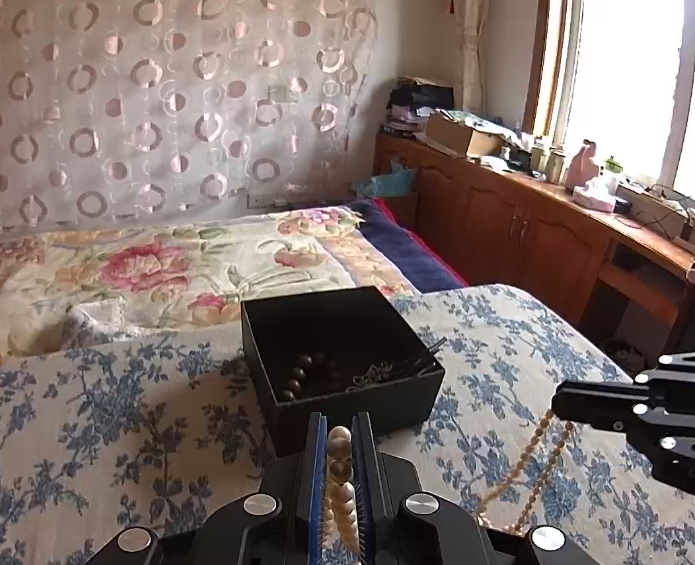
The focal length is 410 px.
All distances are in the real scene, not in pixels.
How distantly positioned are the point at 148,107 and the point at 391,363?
189.6cm

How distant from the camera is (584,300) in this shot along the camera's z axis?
1.278 m

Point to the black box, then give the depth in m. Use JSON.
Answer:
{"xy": [345, 364], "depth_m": 0.353}

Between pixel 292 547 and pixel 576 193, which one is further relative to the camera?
pixel 576 193

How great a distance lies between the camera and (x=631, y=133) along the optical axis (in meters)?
1.422

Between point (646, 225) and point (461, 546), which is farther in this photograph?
point (646, 225)

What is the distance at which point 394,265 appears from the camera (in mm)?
1230

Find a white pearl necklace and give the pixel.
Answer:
[340, 489]

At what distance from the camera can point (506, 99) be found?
191.4 cm

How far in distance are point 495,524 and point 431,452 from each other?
7.6 cm

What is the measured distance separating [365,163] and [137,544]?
7.912 ft

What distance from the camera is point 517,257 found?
1.544m

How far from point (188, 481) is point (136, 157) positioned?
193.1 centimetres

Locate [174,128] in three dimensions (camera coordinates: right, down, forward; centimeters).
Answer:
(-84.3, -77.6, 178.0)

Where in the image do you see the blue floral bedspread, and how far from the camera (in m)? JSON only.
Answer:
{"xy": [75, 435], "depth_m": 0.249}

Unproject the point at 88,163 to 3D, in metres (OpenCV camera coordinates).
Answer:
(-1.252, -0.613, 1.636)

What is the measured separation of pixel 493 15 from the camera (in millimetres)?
1818

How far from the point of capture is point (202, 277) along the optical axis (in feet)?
3.481

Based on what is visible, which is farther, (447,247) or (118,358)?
(447,247)

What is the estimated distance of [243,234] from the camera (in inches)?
51.54
